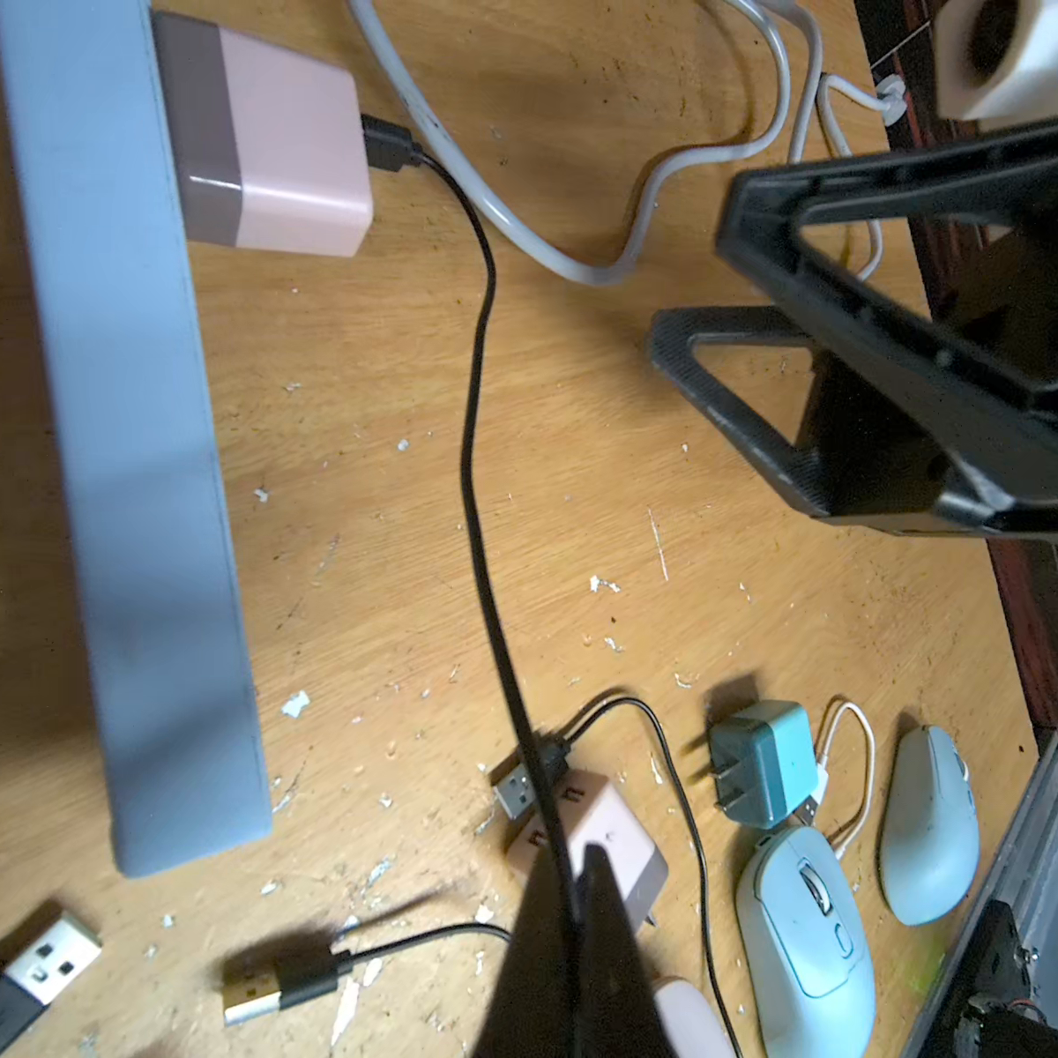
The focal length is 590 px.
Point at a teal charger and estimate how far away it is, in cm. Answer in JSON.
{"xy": [763, 761], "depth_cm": 25.8}
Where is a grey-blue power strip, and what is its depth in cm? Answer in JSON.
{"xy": [123, 458], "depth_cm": 11.3}
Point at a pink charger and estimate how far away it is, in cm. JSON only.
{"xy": [277, 139], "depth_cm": 14.1}
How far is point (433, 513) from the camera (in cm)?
20.3
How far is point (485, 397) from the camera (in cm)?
22.1
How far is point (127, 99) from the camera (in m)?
0.119
